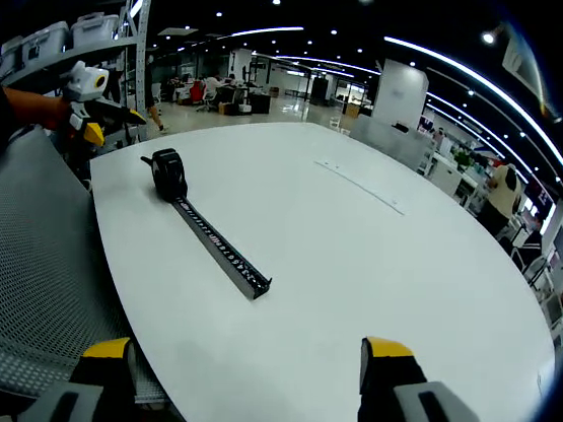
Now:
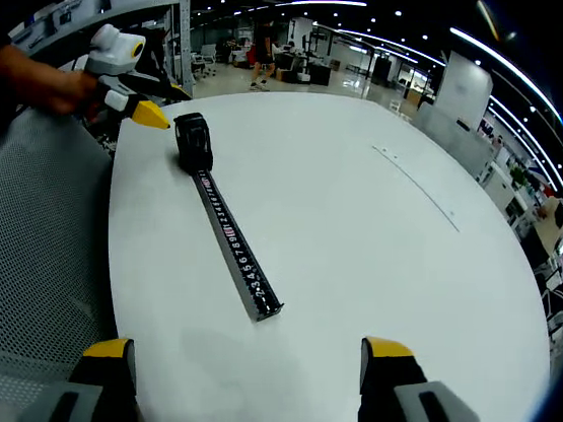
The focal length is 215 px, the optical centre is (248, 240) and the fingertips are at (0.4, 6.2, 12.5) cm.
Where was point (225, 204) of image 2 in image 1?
[205, 220]
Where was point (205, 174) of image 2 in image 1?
[182, 200]
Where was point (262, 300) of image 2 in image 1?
[254, 282]
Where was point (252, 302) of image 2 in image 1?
[247, 285]
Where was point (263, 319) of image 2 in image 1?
[258, 296]
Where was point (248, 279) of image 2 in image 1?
[238, 269]
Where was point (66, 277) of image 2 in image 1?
[70, 281]
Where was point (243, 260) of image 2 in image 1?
[231, 257]
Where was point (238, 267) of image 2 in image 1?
[229, 262]
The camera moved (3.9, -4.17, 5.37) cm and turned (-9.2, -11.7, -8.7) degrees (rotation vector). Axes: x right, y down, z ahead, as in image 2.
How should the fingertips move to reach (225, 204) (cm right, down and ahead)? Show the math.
Match in image 1: (205, 220)
Lens distortion: small
Without the rotation = (205, 220) rotated by (9.2, 11.7, 8.7) degrees = (255, 182)
Shift in x = 255 - 225 = 30 px
Pixels from centre = 255 - 248 = 7 px
Depth = (focal length * move right - pixels from centre * move ahead) / shift = (215 * 3.9 - 7 * 5.37) / 30 = (838.5 - 37.59) / 30 = 800.91 / 30 = 26.7 cm
Right of the camera = (x - centre x) * depth / focal length = (225 - 248) * 26.7 / 215 = -2.9 cm
Down from the camera = (y - centre y) * depth / focal length = (204 - 240) * 26.7 / 215 = -4.5 cm
From the fingertips = (right, down, depth) - fingertips = (-2.9, -4.5, 26.7) - (0.4, 6.2, 12.5) = (-3.3, -10.7, 14.2) cm
Would the fingertips close on that exact spot? no
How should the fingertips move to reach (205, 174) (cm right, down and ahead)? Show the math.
Match in image 1: (182, 200)
Lens distortion: small
Without the rotation = (182, 200) rotated by (9.2, 11.7, 8.7) degrees = (235, 159)
Shift in x = 235 - 205 = 30 px
Pixels from centre = 235 - 248 = -13 px
Depth = (focal length * move right - pixels from centre * move ahead) / shift = (215 * 3.9 - (-13) * 5.37) / 30 = (838.5 - (-69.81)) / 30 = 908.31 / 30 = 30.3 cm
Right of the camera: about -6.4 cm
Down from the camera: about -9.7 cm
From the fingertips = (right, down, depth) - fingertips = (-6.4, -9.7, 30.3) - (0.4, 6.2, 12.5) = (-6.8, -15.9, 17.8) cm
Would the fingertips close on that exact spot? no
